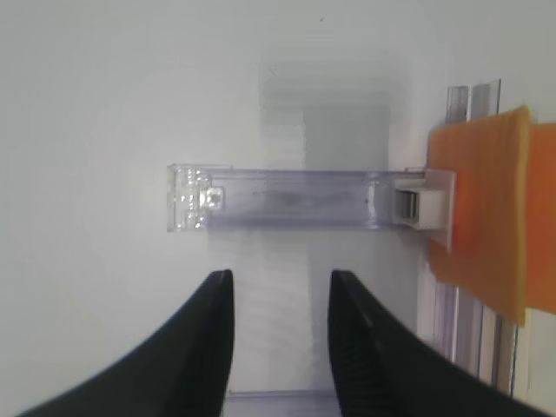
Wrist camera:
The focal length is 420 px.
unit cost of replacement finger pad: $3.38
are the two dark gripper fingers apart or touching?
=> They're apart, with a clear gap between them.
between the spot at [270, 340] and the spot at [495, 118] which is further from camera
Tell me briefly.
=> It would be the spot at [270, 340].
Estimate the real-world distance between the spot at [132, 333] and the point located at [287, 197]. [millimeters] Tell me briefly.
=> The distance is about 125 mm.
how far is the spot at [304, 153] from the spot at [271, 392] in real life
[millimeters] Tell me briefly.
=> Best guess: 150 mm.
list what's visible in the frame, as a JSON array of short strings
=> ["two dark gripper fingers", "long clear plastic piece", "small white block", "orange panel", "clear plastic strips", "pale grey surface"]
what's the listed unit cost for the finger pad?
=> $3.38 each
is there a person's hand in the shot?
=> No, there's no hand in view.
